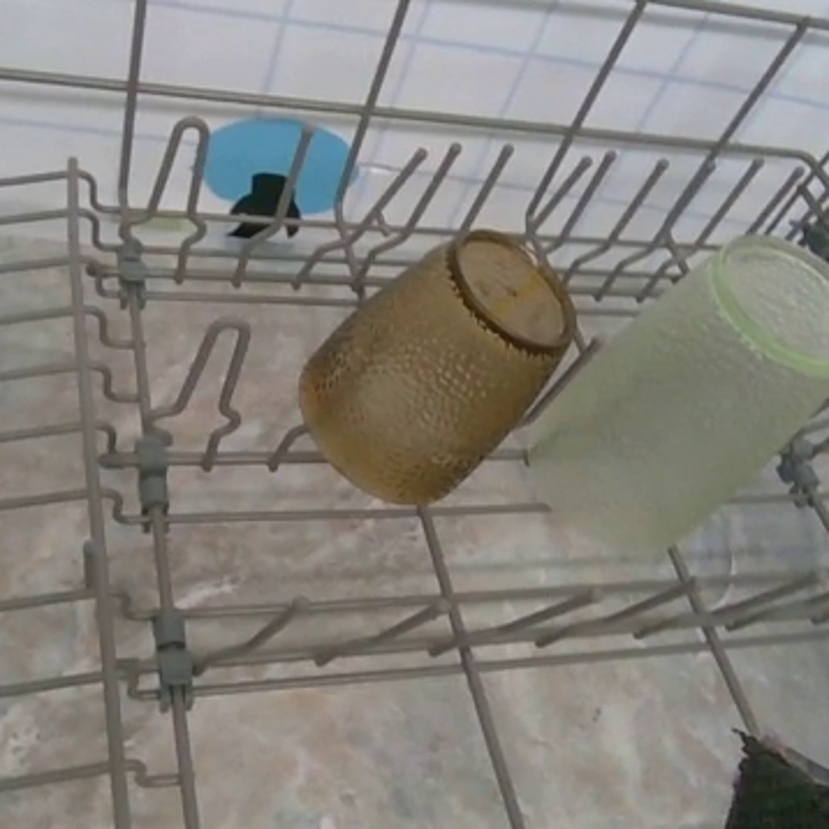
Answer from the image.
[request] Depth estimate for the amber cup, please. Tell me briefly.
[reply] Looks like 27.4 cm.
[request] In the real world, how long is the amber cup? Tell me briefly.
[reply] close to 9.5 cm
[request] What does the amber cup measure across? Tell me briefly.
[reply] Roughly 6.2 cm.
